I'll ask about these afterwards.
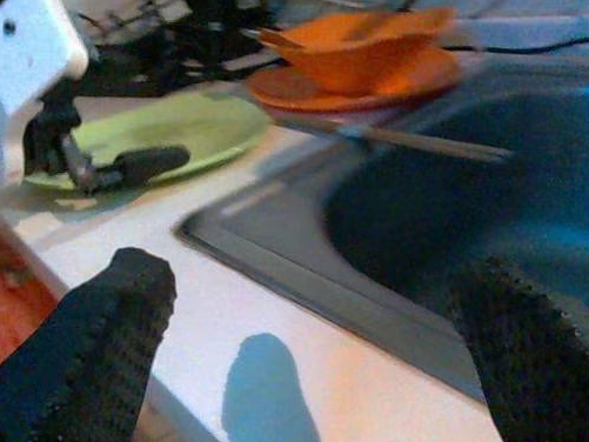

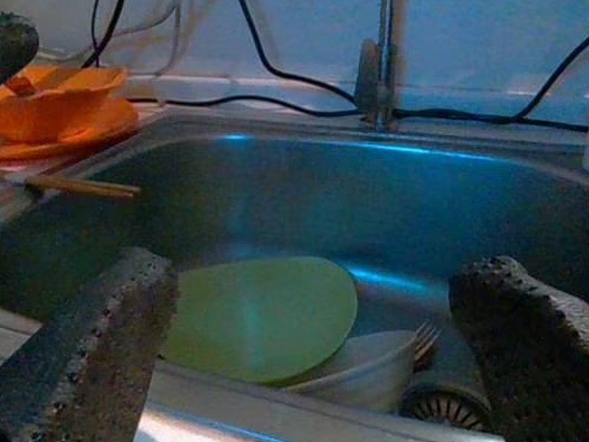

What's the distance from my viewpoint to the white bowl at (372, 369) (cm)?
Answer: About 36.3 centimetres.
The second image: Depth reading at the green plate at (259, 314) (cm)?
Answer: About 49.5 centimetres.
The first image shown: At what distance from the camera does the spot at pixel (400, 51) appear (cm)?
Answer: About 43.4 centimetres.
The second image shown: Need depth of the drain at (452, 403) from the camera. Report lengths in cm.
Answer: About 42.7 centimetres.
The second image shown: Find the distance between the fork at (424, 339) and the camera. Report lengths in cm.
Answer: About 47.8 centimetres.
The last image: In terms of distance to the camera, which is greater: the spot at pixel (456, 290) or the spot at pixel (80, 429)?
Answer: The spot at pixel (456, 290).
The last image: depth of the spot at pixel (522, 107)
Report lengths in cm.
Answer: About 52.0 centimetres.
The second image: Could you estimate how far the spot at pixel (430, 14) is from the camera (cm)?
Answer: About 51.4 centimetres.
